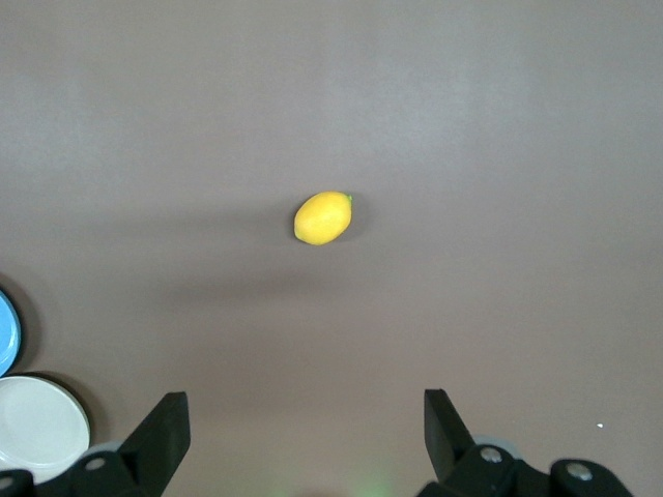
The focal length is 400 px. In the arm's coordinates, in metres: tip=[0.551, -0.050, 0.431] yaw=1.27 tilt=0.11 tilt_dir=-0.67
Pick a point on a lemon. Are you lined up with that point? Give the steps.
Lemon: at (323, 217)
Where the gripper would land: (334, 233)
Offset right in the picture ≈ -0.014 m
Offset up in the picture ≈ 0.022 m
Picture right, in the arm's axes = (cos(yaw), sin(yaw)) = (cos(1.27), sin(1.27)) = (0.296, 0.955)
Picture up, in the arm's axes = (-sin(yaw), cos(yaw)) = (-0.955, 0.296)
Move = offset right × picture right + offset up × picture up = -0.014 × (0.296, 0.955) + 0.022 × (-0.955, 0.296) = (-0.025, -0.007) m
Target = tip + move = (0.551, -0.050) + (-0.025, -0.007) = (0.526, -0.057) m
Length of the move = √((-0.025)² + (-0.007)²) = 0.026 m
Lined up (within 0.02 m)? 0.026 ≥ 0.02, so no
